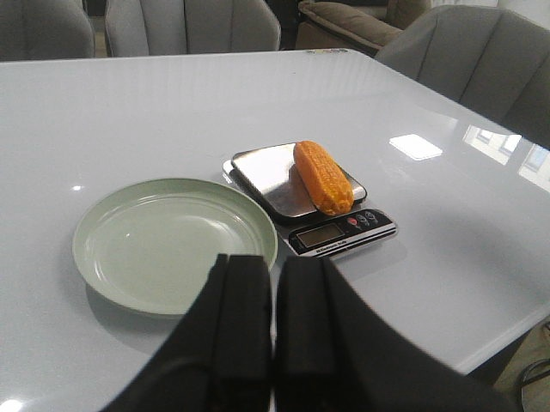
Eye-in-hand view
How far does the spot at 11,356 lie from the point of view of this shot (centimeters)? 33.1cm.
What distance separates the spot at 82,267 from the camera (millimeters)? 376mm.
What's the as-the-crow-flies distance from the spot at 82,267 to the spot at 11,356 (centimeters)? 8.4cm.
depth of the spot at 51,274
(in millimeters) 400mm.
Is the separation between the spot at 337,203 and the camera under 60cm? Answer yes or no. Yes.
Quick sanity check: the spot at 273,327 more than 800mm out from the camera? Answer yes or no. No.
